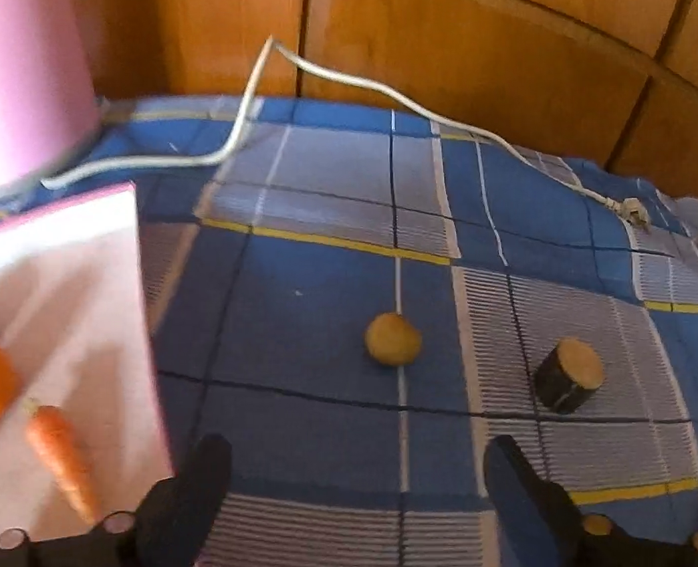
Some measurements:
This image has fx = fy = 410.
> Work out how far point x=419, y=311 is from the dark cut stump at pixel x=568, y=374. Reply in plain English.
About 90 millimeters apart.
> what is distance between the small yellow fruit at pixel x=392, y=339 and the carrot at pixel x=61, y=458
Reply in plain English.
Estimated: 157 millimeters.
> How much distance separates the camera from the dark cut stump at pixel x=568, y=374? Reply in plain English.
Maybe 184 millimeters.
> From the camera, how far is the carrot at pixel x=61, y=458? Reply in plain English.
Looks like 124 millimeters.
> Say which is nearer to the lens: point x=582, y=120 or the small yellow fruit at pixel x=392, y=339. Reply in plain English.
Closer: the small yellow fruit at pixel x=392, y=339
> Please compare point x=114, y=332 and point x=550, y=340 and say which is nearer to the camera. Reply in plain English.
Point x=114, y=332 is in front.
> If I'm looking through this camera, how far away is point x=25, y=440? Reply in plain English.
Around 137 millimeters.
> What distance is point x=419, y=311 from the camera at? Reply in plain English.
It's about 231 millimeters away.
